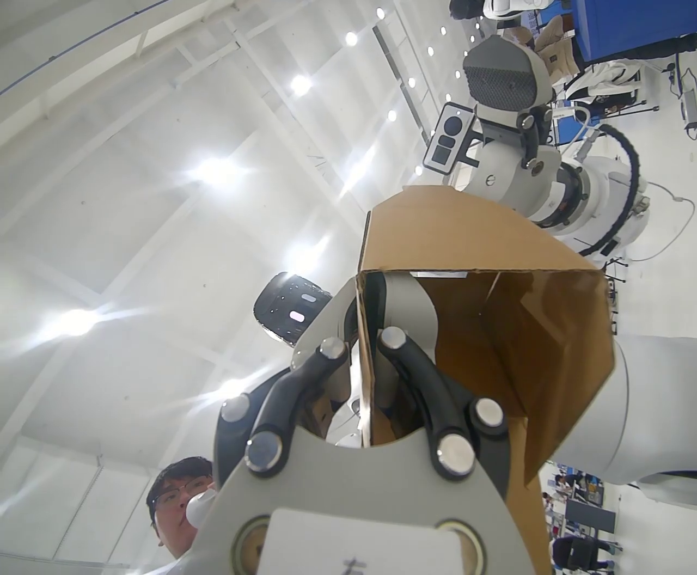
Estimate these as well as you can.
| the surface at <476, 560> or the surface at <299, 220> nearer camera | the surface at <476, 560> |
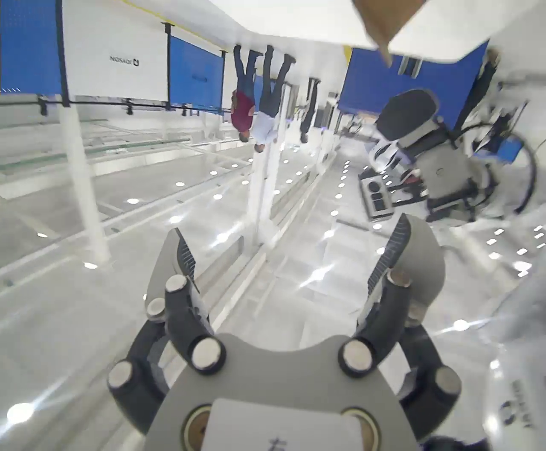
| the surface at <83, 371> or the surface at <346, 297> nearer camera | the surface at <83, 371> |
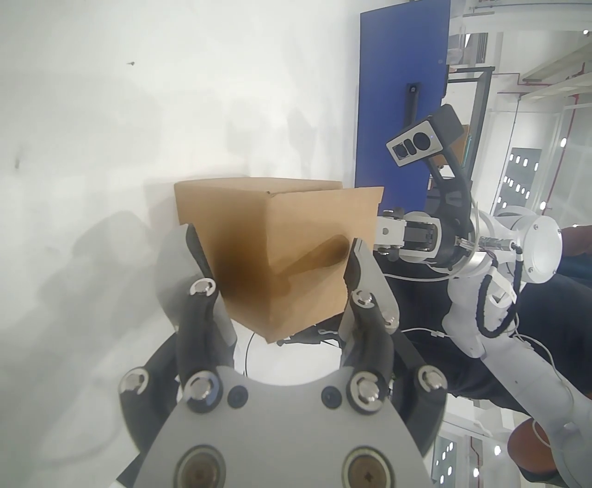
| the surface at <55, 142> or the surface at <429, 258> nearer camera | the surface at <55, 142> |
